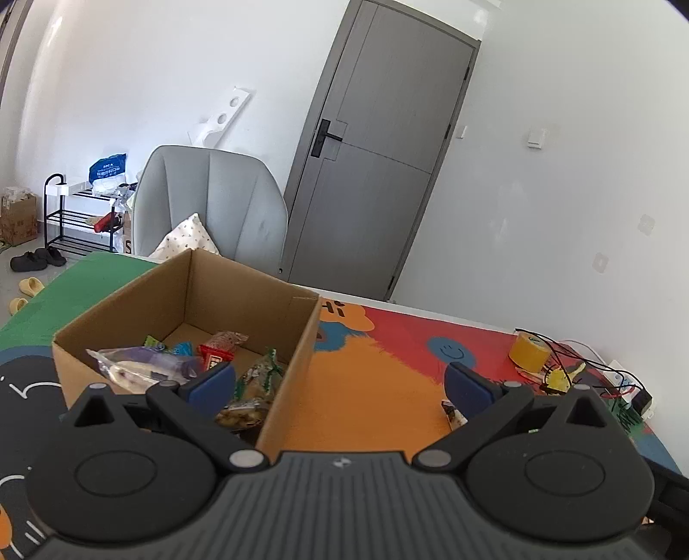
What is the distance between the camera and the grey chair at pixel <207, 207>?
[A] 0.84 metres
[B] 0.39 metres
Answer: A
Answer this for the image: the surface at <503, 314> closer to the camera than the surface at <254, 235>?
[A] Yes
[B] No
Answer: B
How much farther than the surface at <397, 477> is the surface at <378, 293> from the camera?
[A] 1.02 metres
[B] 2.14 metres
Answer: B
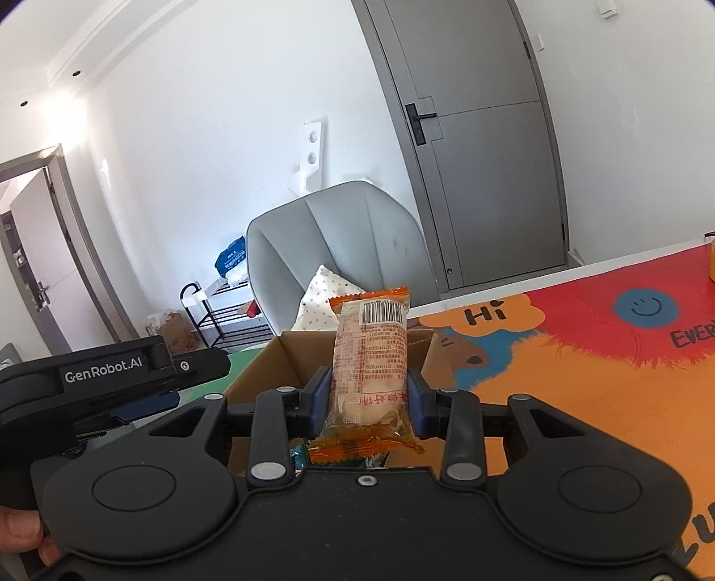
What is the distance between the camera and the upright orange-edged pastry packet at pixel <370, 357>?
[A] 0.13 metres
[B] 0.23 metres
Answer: A
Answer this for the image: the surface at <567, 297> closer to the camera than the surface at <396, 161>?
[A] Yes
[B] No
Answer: A
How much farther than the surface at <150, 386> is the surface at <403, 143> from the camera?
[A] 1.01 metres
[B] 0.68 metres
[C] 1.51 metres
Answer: C
